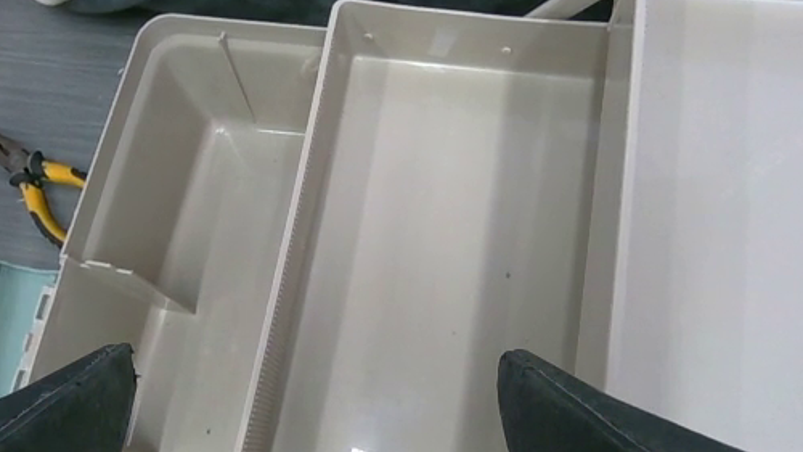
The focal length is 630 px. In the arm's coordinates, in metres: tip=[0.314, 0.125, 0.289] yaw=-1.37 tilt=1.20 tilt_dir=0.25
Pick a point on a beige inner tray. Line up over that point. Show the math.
Beige inner tray: at (432, 261)
Where the gripper would land: (360, 426)
Error right in the picture ≈ 0.037 m
Error up in the picture ≈ 0.076 m
Picture right, in the arm's axes = (cos(yaw), sin(yaw)) = (cos(-1.37), sin(-1.37)) = (0.199, -0.980)
Picture up, in the arm's axes = (-sin(yaw), cos(yaw)) = (0.980, 0.199)
Move = error right × picture right + error up × picture up = 0.037 × (0.199, -0.980) + 0.076 × (0.980, 0.199) = (0.082, -0.021) m
Goal = tip + move = (0.314, 0.125) + (0.082, -0.021) = (0.396, 0.104) m
Distance to move = √(0.082² + (-0.021)²) = 0.085 m
Lined up already (within 0.02 m)? 0.085 ≥ 0.02, so no
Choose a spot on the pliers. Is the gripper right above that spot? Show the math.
Pliers: at (29, 169)
Where the gripper would land: (360, 426)
Error right in the picture ≈ -0.261 m
Error up in the picture ≈ 0.209 m
Picture right, in the arm's axes = (cos(yaw), sin(yaw)) = (cos(-1.37), sin(-1.37)) = (0.199, -0.980)
Picture up, in the arm's axes = (-sin(yaw), cos(yaw)) = (0.980, 0.199)
Move = error right × picture right + error up × picture up = -0.261 × (0.199, -0.980) + 0.209 × (0.980, 0.199) = (0.153, 0.297) m
Goal = tip + move = (0.314, 0.125) + (0.153, 0.297) = (0.467, 0.422) m
Distance to move = √(0.153² + 0.297²) = 0.334 m
Lined up (within 0.02 m)? 0.334 ≥ 0.02, so no
